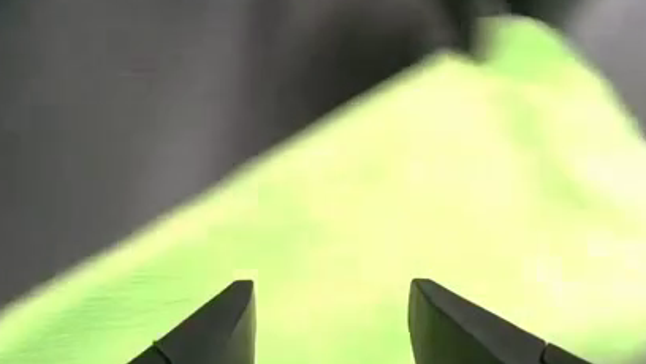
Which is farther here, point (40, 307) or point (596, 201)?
point (596, 201)

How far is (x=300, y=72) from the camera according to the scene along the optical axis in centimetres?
26.5

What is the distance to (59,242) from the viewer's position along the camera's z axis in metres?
0.172

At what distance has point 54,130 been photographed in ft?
0.659

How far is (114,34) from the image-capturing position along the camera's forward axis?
24.7cm

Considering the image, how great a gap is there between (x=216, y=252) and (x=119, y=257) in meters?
0.034

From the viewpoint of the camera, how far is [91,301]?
161 mm

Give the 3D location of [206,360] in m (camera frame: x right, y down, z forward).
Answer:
(-0.016, 0.024, 0.067)

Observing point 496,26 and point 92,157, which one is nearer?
point 92,157

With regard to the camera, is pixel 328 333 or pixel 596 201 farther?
pixel 596 201

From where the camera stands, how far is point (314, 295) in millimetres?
184

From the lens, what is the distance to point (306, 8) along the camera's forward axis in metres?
0.303

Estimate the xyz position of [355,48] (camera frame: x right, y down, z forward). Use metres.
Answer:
(0.017, -0.074, 0.291)

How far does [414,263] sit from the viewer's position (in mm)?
204

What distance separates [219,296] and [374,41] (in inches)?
9.24

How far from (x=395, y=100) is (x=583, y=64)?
0.520 ft

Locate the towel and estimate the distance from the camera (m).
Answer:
(331, 276), 0.191 m

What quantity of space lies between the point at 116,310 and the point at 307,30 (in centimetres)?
18.9
